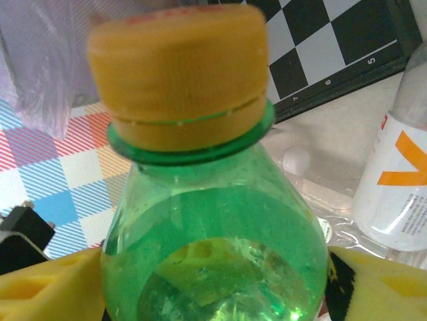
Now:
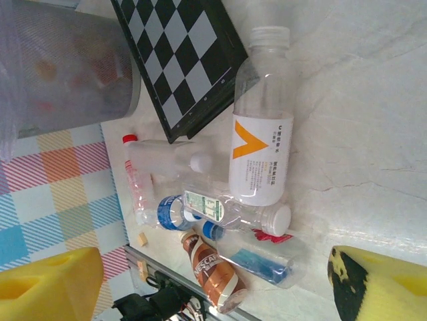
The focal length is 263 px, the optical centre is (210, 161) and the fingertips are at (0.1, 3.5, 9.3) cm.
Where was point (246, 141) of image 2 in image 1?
[416, 167]
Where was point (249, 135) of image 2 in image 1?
[424, 160]
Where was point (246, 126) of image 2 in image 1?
[422, 146]
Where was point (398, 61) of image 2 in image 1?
out of view
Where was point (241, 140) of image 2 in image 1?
[406, 162]
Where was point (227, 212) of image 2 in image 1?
[336, 236]
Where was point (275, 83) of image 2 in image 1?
out of view
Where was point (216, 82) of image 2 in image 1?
[357, 61]
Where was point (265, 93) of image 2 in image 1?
out of view
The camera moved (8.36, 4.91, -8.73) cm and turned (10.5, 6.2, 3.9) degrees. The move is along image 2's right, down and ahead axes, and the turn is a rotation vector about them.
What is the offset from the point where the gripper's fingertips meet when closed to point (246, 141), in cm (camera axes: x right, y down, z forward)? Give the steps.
In image 1: (416, 167)
Lens distortion: small
With the camera's turn undone = (416, 167) rotated by (-10.5, -6.2, -3.9) degrees = (378, 201)
Shift in x = 378 - 246 = 132 px
Pixels from centre = 378 - 210 = 168 px
Depth = (focal length · move right - pixels from centre · move ahead) / shift = (263 · 8.36 - 168 · (-8.73)) / 132 = (2198.68 - (-1466.64)) / 132 = 3665.32 / 132 = 27.8 cm
Right of the camera = (x - centre x) · depth / focal length = (246 - 210) · 27.8 / 263 = 3.8 cm
Down from the camera = (y - centre y) · depth / focal length = (141 - 161) · 27.8 / 263 = -2.1 cm
From the fingertips = (right, down, depth) - fingertips = (3.8, -2.1, 27.8) - (0.1, 3.5, 9.3) = (3.7, -5.6, 18.5) cm
Would the fingertips close on that exact spot? no
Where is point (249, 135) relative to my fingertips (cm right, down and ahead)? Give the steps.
In image 1: (424, 160)
Lens distortion: small
With the camera's turn undone = (424, 160) rotated by (-10.5, -6.2, -3.9) degrees = (383, 194)
Shift in x = 383 - 249 = 134 px
Pixels from centre = 383 - 210 = 173 px
Depth = (focal length · move right - pixels from centre · move ahead) / shift = (263 · 8.36 - 173 · (-8.73)) / 134 = (2198.68 - (-1510.29)) / 134 = 3708.97 / 134 = 27.7 cm
Right of the camera = (x - centre x) · depth / focal length = (249 - 210) · 27.7 / 263 = 4.1 cm
Down from the camera = (y - centre y) · depth / focal length = (135 - 161) · 27.7 / 263 = -2.7 cm
From the fingertips = (right, down, depth) - fingertips = (4.1, -2.7, 27.7) - (0.1, 3.5, 9.3) = (4.0, -6.2, 18.4) cm
Would the fingertips close on that exact spot? no
